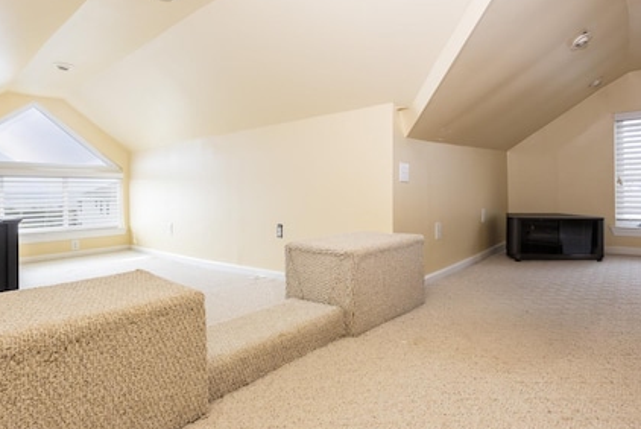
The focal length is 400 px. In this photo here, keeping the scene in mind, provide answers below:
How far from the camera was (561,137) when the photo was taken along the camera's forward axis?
4557 mm

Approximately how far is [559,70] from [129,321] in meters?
3.54

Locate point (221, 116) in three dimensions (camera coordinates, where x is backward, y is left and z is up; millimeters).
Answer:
(-3521, 934, 909)

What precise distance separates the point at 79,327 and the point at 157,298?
0.22 metres

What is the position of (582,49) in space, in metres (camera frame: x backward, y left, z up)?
(-3.05, -1.89, 1.22)

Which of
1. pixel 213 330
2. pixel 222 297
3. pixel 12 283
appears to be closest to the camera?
pixel 213 330

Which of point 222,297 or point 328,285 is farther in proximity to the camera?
point 222,297

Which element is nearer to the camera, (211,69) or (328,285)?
(328,285)

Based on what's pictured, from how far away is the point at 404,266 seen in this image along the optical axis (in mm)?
2282

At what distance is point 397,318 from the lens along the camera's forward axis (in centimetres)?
222

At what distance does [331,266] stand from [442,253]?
5.75 feet

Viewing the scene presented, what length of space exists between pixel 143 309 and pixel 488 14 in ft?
6.60

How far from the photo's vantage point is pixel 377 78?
2.59 meters

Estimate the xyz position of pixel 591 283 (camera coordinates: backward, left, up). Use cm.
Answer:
(-311, -193, -48)

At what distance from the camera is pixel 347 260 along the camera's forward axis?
190 cm

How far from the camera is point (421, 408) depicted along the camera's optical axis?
52.7 inches

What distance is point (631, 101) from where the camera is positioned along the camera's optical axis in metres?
4.22

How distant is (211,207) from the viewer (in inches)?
158

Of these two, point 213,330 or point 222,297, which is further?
point 222,297

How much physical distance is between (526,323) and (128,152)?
15.9 feet

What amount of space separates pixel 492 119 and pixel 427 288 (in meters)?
1.65

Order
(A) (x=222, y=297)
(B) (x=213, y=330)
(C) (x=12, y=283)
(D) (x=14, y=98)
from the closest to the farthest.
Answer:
1. (B) (x=213, y=330)
2. (C) (x=12, y=283)
3. (A) (x=222, y=297)
4. (D) (x=14, y=98)

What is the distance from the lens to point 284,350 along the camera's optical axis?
160 cm
